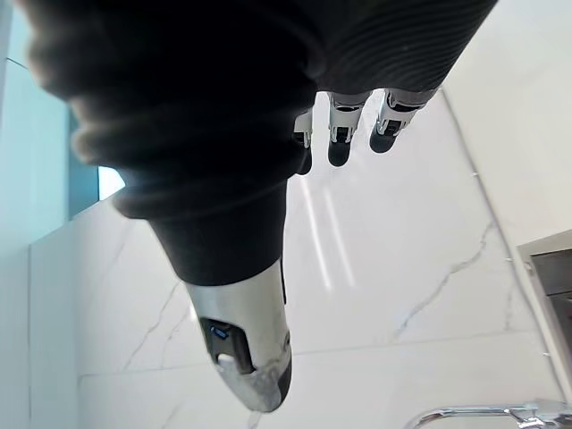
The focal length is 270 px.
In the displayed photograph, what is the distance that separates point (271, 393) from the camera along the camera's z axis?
7.6 centimetres

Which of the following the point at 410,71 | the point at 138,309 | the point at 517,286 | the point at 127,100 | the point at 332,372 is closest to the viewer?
the point at 127,100

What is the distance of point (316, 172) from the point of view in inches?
24.66

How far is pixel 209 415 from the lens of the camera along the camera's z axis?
0.66 meters

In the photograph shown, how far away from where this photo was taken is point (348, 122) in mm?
151

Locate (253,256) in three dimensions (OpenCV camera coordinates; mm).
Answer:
(-6, 7, 60)

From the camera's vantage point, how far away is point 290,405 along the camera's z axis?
1.844 ft

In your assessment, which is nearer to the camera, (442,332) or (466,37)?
(466,37)

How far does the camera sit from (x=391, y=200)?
536 millimetres

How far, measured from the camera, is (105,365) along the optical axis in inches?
34.84

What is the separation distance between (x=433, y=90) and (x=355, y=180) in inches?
19.23

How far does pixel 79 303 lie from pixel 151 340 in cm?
43.7

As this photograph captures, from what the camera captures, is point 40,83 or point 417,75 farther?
point 417,75

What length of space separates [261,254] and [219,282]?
0.01 m

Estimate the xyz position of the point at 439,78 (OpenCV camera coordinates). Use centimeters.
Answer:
(5.6, -5.1, 9.4)

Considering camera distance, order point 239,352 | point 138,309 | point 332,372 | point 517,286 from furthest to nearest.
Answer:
point 138,309, point 332,372, point 517,286, point 239,352

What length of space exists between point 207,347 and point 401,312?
0.51 meters

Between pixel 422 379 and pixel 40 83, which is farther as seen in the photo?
pixel 422 379

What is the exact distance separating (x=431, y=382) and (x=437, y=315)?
109 mm

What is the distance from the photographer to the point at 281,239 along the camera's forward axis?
2.65 inches

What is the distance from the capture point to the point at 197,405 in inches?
26.78

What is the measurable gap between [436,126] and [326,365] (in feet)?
1.67

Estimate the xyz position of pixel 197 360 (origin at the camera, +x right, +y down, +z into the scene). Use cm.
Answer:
(-21.0, 35.3, 70.1)
